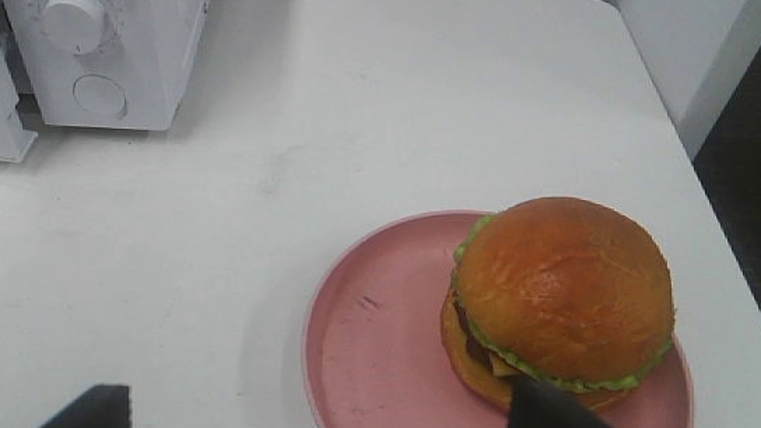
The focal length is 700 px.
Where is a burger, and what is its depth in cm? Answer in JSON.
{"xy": [560, 298], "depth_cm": 31.9}
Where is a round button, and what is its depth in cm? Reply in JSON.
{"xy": [74, 16], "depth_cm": 43.2}
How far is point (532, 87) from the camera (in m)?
0.594
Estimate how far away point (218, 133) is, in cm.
54.5
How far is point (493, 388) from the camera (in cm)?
36.8
